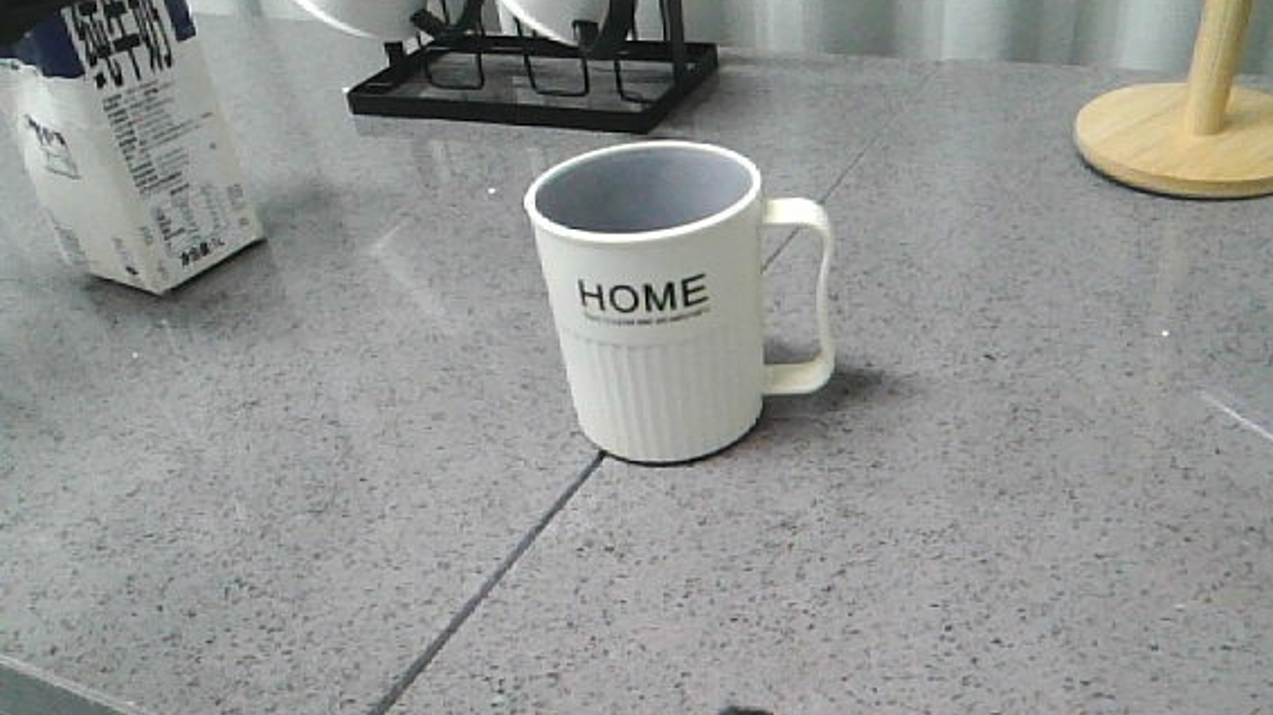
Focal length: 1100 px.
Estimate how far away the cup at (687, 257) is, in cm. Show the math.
Physical span ≈ 11.5 cm
Edge pixels: (659, 142), (732, 442)
Span in the image = √((732 - 659)² + (442 - 142)²) = 309 px
Distance = focal length · physical span / span in the image = 1100 · 11.5 / 309 = 40.9 cm
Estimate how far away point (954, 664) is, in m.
0.335
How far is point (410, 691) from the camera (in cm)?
34.4
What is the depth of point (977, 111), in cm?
66.9
